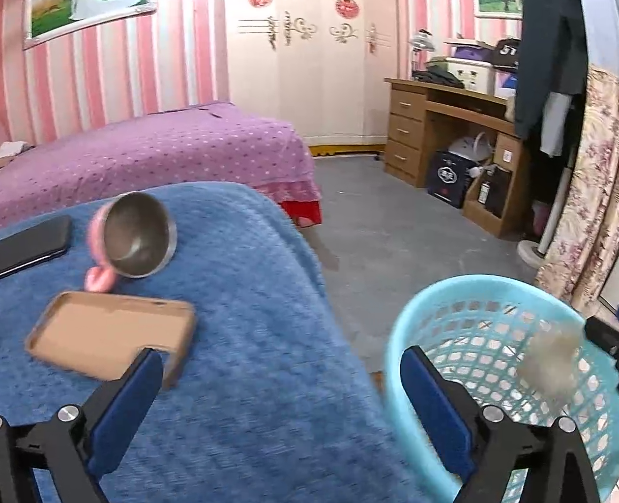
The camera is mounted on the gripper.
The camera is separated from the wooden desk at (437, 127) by 71.3 inches.
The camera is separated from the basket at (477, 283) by 10.7 inches.
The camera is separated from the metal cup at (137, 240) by 11.1 inches.
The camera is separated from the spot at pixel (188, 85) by 93.3 inches.
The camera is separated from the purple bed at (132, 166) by 32.2 inches.
